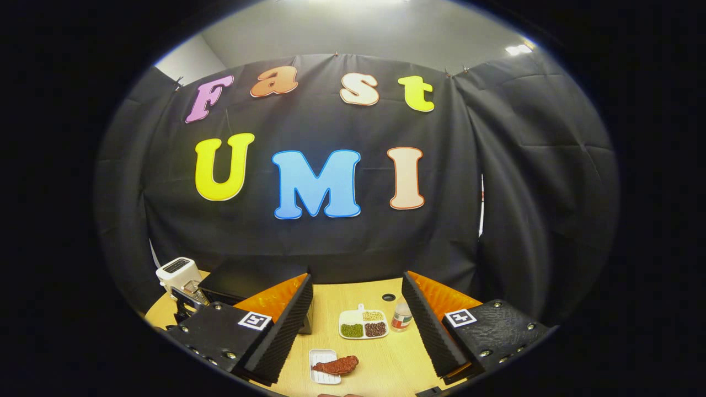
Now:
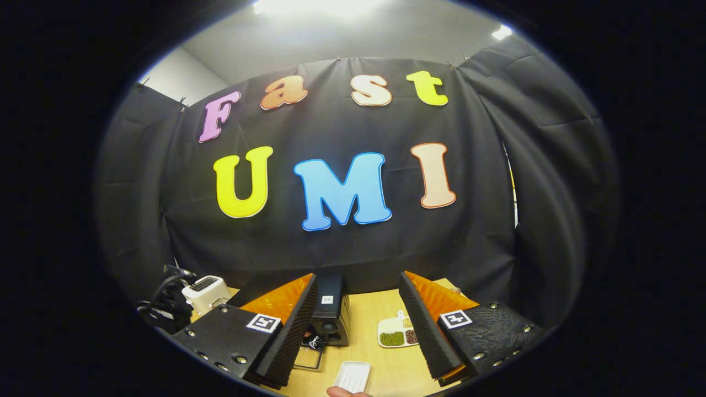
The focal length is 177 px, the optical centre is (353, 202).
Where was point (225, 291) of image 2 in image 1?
[196, 273]
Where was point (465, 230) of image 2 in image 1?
[429, 233]
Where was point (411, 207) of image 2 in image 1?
[380, 206]
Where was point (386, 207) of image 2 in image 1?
[356, 203]
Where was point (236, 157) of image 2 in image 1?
[218, 141]
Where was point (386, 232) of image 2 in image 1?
[354, 228]
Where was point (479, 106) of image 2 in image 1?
[464, 117]
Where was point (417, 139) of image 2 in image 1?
[395, 142]
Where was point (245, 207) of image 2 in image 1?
[220, 191]
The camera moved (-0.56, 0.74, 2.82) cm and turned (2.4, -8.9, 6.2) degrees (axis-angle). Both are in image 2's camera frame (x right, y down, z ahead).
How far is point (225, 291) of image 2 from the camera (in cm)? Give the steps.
Match in image 1: (196, 273)
Lens distortion: too large to triangulate
Depth ≈ 50.0 cm
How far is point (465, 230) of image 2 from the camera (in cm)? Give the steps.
Match in image 1: (429, 233)
Lens distortion: too large to triangulate
Depth ≈ 67.0 cm
